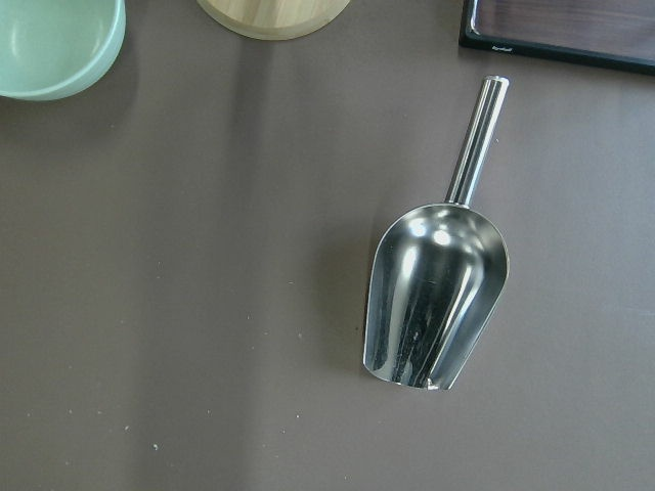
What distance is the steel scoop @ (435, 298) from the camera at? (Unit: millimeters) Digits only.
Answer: 360
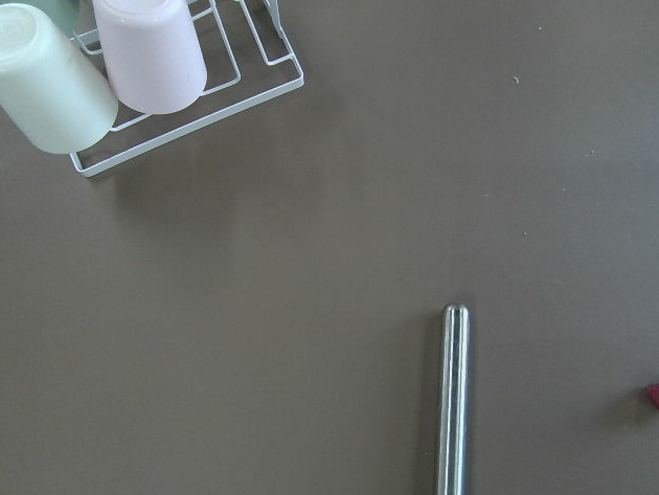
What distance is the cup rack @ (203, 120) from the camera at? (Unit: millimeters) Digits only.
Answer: 447
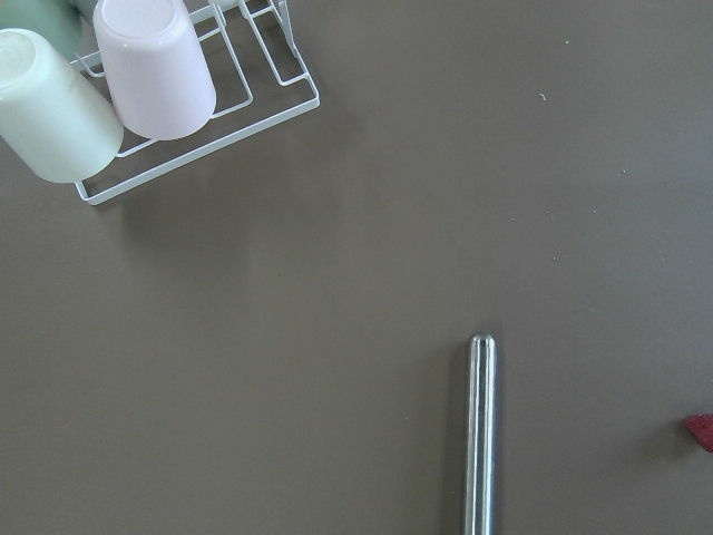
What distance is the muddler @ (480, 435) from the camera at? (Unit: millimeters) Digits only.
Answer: 418
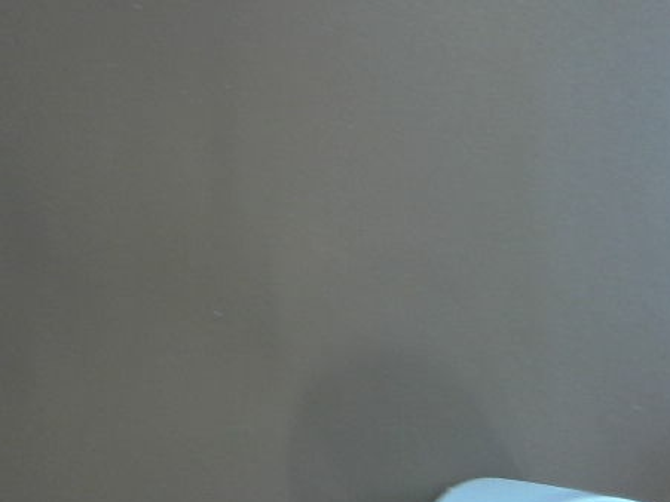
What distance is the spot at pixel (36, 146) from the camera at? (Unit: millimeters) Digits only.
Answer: 251
